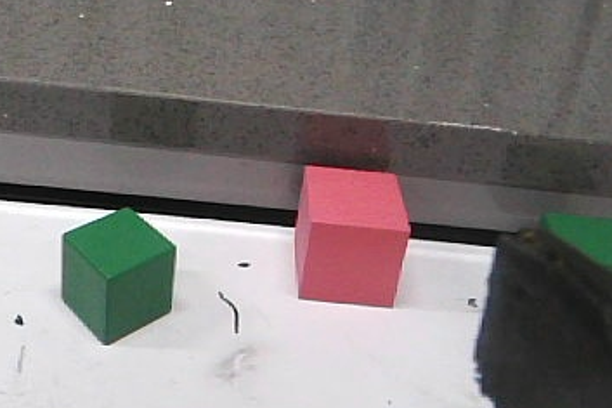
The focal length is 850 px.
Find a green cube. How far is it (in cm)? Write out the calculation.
Position in the image: (117, 257)
Edge pixels: (64, 301), (172, 243)
Span in the image = √((172 − 64)² + (301 − 243)²) = 123 px
Physical span ≈ 7.5 cm
Depth = focal length × physical span / span in the image = 850 × 7.5 / 123 = 51.8 cm
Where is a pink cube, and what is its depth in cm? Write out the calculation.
Position in the image: (351, 221)
Edge pixels: (346, 301), (358, 171)
Span in the image = √((358 − 346)² + (301 − 171)²) = 131 px
Physical span ≈ 8.0 cm
Depth = focal length × physical span / span in the image = 850 × 8.0 / 131 = 51.9 cm
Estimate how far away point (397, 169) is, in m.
0.564
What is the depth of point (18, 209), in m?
0.580
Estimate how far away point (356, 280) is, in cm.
51.8
